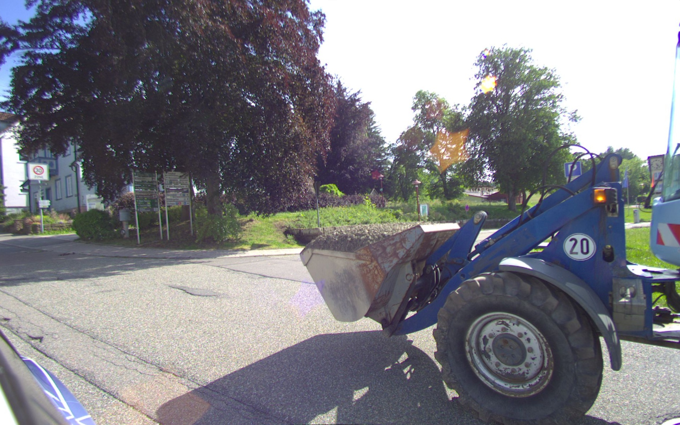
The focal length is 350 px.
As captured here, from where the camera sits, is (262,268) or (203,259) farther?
(203,259)

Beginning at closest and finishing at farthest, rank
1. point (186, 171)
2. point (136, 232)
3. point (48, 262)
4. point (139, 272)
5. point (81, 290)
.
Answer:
point (81, 290)
point (139, 272)
point (48, 262)
point (186, 171)
point (136, 232)

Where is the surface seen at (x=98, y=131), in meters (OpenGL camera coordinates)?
(-8.45, 2.76, -12.65)

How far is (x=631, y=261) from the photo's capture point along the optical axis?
7.82 feet

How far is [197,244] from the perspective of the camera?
44.4 ft

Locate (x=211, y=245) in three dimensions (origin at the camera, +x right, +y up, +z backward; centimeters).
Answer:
(-476, -129, -1364)

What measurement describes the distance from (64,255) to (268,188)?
277 inches

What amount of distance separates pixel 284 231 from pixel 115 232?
23.4 ft

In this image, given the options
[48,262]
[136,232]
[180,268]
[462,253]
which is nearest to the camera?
[462,253]

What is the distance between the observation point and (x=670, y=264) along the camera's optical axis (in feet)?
7.39

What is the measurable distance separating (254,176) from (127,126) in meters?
4.56

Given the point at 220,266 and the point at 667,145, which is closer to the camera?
the point at 667,145

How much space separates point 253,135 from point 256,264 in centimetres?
576

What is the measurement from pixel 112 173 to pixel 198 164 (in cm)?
566

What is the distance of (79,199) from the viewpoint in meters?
23.8

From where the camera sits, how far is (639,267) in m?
2.36

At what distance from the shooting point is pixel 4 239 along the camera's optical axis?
1794 centimetres

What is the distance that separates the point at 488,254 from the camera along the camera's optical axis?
10.6ft

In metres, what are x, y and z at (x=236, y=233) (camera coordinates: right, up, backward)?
(-3.89, -0.87, -13.98)

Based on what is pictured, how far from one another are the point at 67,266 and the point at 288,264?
5.96 m

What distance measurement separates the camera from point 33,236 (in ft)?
62.3

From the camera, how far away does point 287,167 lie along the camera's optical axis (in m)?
13.2

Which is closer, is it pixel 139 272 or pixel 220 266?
pixel 139 272
